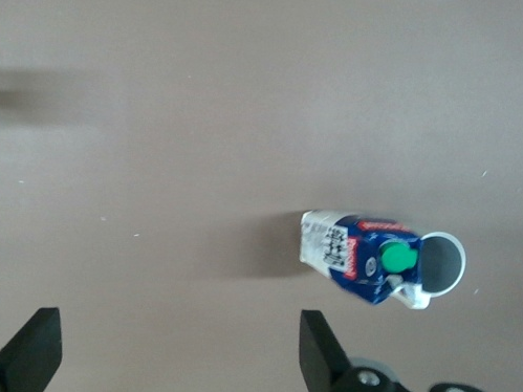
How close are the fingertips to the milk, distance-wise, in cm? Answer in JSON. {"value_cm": 32.5}
